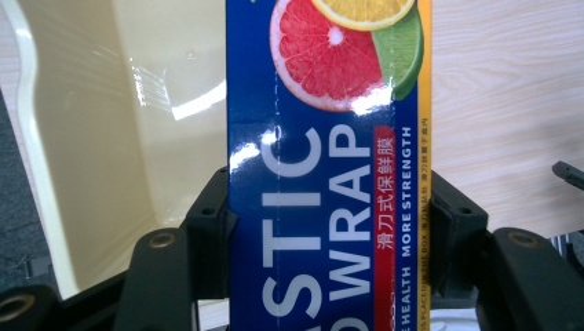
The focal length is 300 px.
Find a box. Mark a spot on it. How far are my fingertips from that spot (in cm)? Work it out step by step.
Where the fingertips would meet: at (317, 185), depth ≈ 11.4 cm
Box: at (324, 181), depth ≈ 7.9 cm
Forward = object depth - fingertip depth = 7.9 - 11.4 = -3.5 cm
Right of the fingertips ≈ -0.1 cm
Down from the fingertips ≈ -0.3 cm
Straight-line distance = √(forward² + right² + down²) = √((-3.5)² + (-0.1)² + (-0.3)²) = 3.5 cm
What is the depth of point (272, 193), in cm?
7.8
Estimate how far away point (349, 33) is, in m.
0.078
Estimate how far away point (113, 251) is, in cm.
24.0
